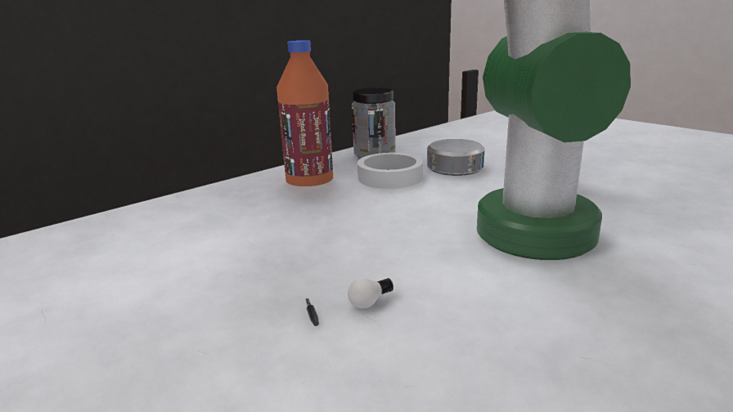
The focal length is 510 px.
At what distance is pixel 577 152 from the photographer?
48.3 centimetres

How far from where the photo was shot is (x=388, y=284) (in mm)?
429

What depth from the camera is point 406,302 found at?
0.431 m

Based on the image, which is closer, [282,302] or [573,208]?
[282,302]

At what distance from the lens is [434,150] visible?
2.428 ft

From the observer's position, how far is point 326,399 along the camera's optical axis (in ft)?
1.079

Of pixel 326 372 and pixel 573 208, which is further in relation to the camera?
pixel 573 208

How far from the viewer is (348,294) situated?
418mm

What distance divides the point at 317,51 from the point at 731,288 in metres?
0.843

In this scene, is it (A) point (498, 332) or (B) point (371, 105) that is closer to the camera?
(A) point (498, 332)

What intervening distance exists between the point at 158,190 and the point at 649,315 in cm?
79.5

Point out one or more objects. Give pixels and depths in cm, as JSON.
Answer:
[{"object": "bulb", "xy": [367, 291], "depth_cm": 41.2}, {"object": "can", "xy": [456, 157], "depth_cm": 72.1}, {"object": "jar", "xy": [373, 122], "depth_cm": 78.7}]

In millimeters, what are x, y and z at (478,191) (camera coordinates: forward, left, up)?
(672, -149, 19)

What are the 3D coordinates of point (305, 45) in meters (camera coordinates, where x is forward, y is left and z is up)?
(0.664, 0.080, 0.211)

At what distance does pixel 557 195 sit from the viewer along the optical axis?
49.1 centimetres

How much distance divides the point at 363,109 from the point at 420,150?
0.136 m

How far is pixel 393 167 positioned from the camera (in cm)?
77.1

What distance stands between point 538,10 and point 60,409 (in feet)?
1.529
